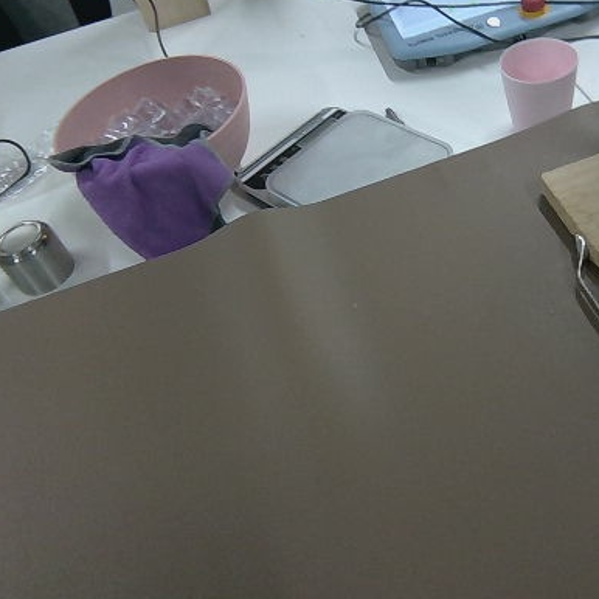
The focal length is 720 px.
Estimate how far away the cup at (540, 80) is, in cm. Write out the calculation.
Real span ~ 6.6 cm
Endpoints: (505, 88), (575, 74)
Span in the image = sqrt((575 - 505)**2 + (88 - 74)**2) = 71 px
Distance from the camera = focal length * real span / span in the image = 720 * 6.6 / 71 = 66.9 cm
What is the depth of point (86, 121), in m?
0.754
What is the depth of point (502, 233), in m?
0.515
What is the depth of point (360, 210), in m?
0.557
